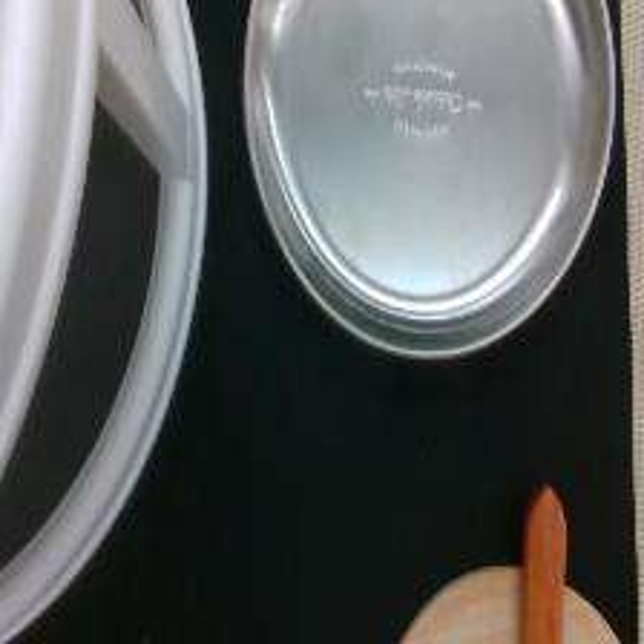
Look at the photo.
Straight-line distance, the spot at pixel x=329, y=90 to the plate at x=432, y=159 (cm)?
Looks like 5.3 cm.
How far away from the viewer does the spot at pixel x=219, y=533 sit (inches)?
It's roughly 12.8 in from the lens.
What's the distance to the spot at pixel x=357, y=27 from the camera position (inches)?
The camera is 13.2 in from the spot at pixel x=357, y=27.
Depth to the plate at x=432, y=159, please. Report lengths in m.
It's about 0.333 m away.
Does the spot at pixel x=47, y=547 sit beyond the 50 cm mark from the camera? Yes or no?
no
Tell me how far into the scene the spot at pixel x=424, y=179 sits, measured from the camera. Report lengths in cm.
It's about 33.2 cm away.
